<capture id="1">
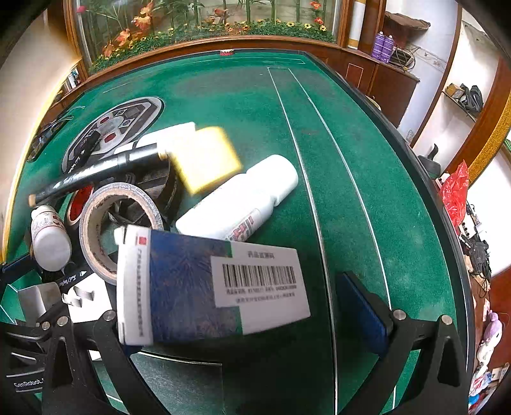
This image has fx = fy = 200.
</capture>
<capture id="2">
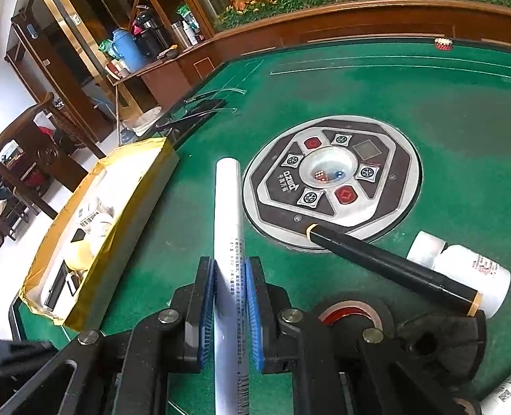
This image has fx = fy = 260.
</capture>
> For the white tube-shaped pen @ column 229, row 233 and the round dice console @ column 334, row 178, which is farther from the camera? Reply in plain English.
The round dice console.
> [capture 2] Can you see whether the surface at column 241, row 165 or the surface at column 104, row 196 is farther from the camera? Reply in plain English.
Farther: the surface at column 104, row 196
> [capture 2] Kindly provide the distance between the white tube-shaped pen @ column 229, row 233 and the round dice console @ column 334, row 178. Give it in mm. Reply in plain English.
My estimate is 160mm.
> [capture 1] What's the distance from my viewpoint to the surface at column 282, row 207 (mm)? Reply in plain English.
I'd estimate 140mm.
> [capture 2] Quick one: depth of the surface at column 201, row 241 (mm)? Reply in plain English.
Roughly 263mm.
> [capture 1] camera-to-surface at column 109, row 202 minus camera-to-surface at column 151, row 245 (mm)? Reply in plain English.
It's 25mm deeper.
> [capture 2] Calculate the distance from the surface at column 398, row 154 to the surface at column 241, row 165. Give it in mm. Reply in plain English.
Approximately 183mm.
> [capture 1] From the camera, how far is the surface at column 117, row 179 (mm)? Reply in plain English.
Approximately 121mm.
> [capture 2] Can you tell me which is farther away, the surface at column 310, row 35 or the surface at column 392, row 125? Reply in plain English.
The surface at column 310, row 35 is farther.
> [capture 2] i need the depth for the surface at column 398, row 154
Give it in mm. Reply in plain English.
It's 237mm away.
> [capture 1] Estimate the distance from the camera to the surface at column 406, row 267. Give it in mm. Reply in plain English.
Approximately 111mm.
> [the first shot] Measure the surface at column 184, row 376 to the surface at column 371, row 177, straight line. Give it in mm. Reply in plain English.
The distance is about 211mm.
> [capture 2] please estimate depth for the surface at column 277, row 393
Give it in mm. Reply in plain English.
Close to 145mm.
